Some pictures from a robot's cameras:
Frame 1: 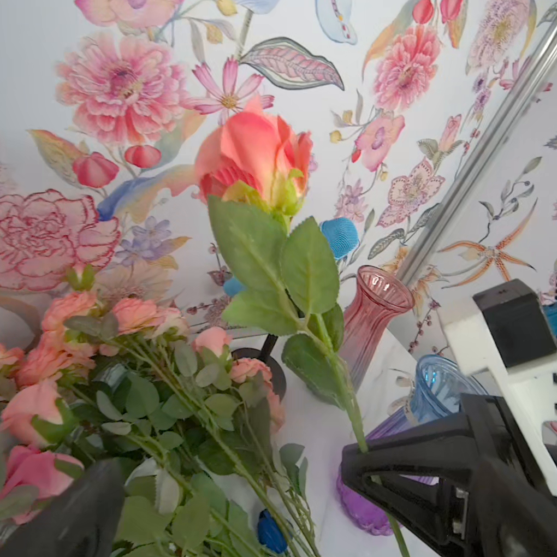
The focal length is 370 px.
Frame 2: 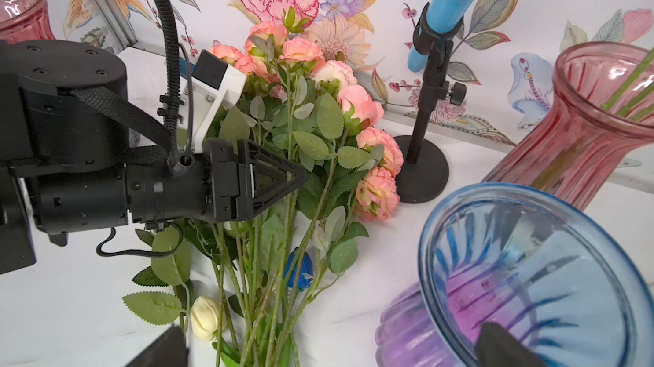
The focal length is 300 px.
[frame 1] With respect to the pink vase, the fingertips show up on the left side of the frame.
